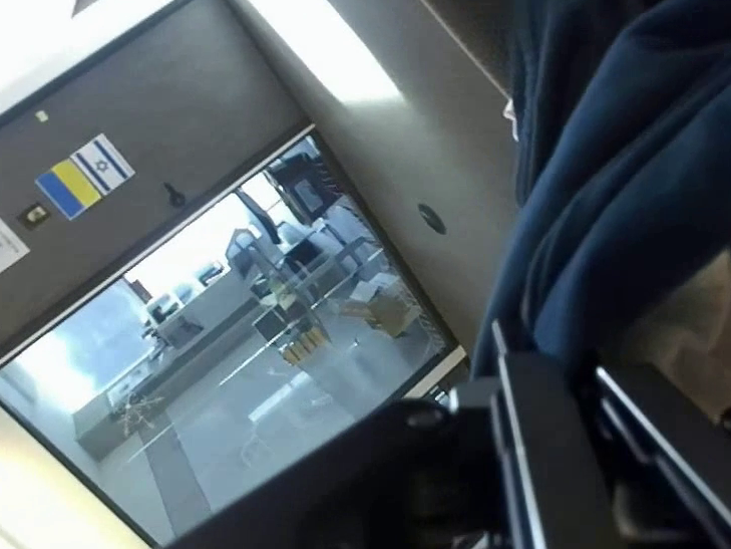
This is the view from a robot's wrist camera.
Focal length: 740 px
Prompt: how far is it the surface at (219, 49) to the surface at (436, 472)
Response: 4.53 metres

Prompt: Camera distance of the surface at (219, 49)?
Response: 4.35 metres

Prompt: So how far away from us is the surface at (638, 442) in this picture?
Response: 0.11 metres

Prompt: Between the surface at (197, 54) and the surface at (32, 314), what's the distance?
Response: 1.74 metres

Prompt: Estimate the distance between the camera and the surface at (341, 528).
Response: 0.10 metres

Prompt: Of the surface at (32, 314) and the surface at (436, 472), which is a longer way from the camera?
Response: The surface at (32, 314)

